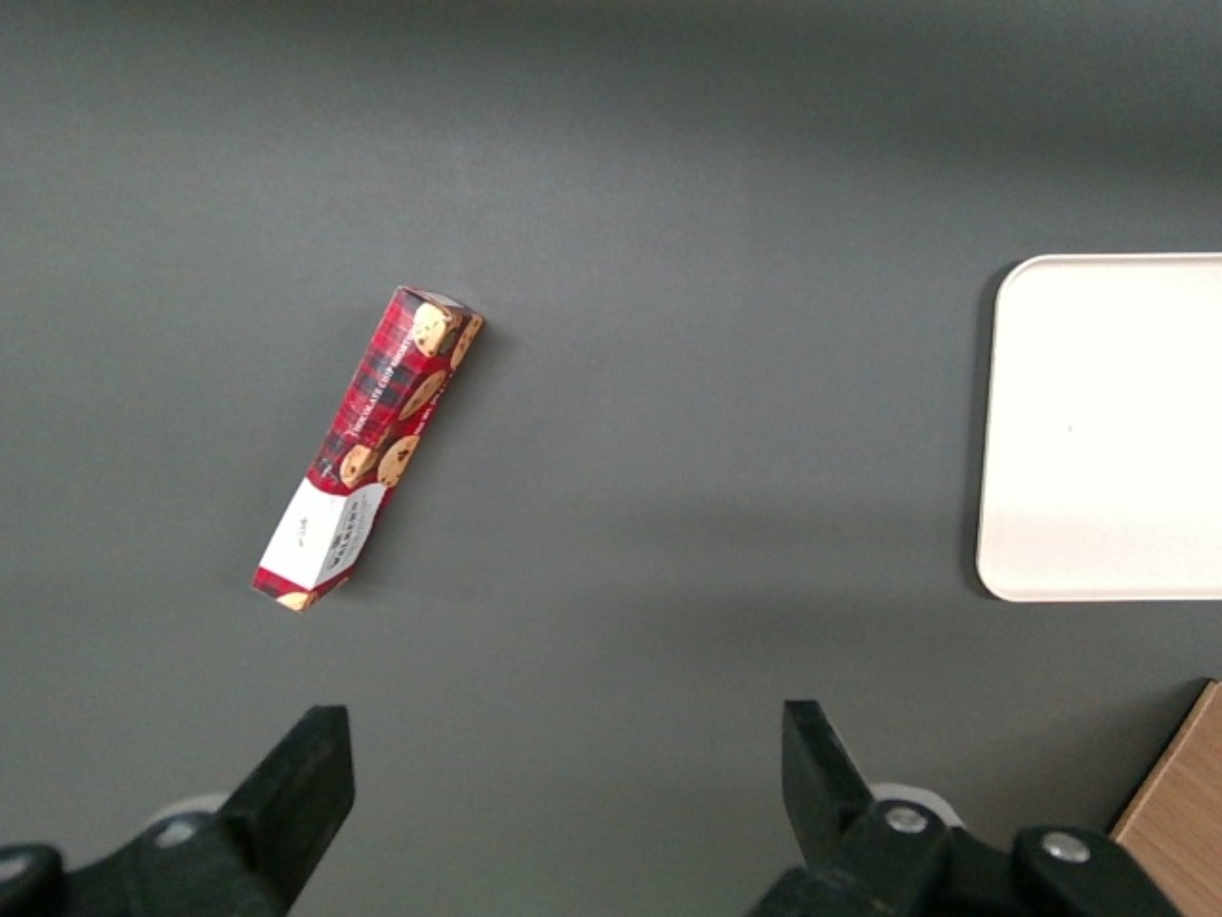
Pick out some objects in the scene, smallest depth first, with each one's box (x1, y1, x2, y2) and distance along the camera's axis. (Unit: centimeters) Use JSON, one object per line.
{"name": "red cookie box", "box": [252, 287, 483, 611], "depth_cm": 44.6}
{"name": "white rectangular tray", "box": [978, 254, 1222, 602], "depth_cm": 55.3}

